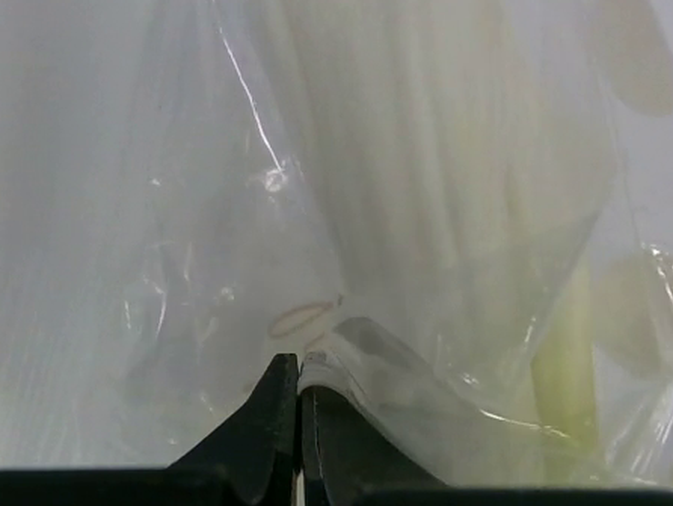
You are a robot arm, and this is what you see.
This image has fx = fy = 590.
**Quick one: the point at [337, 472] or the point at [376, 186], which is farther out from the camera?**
the point at [376, 186]

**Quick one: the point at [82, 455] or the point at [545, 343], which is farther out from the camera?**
the point at [545, 343]

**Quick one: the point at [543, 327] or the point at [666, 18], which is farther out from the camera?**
the point at [666, 18]

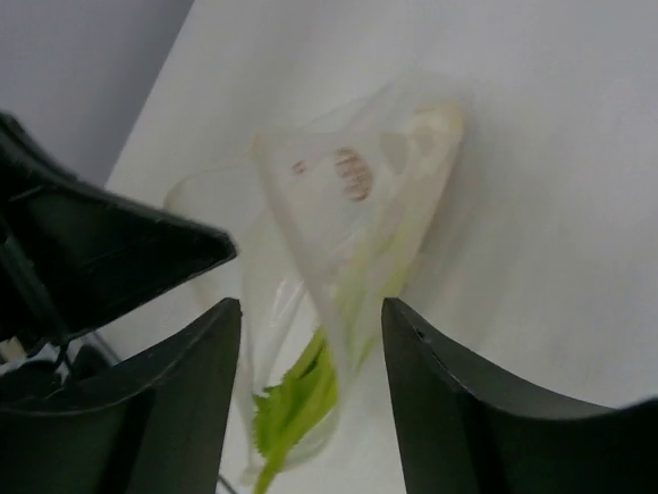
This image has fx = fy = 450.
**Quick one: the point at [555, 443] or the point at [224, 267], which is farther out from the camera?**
the point at [224, 267]

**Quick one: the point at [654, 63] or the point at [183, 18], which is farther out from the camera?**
the point at [183, 18]

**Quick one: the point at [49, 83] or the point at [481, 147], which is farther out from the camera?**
the point at [49, 83]

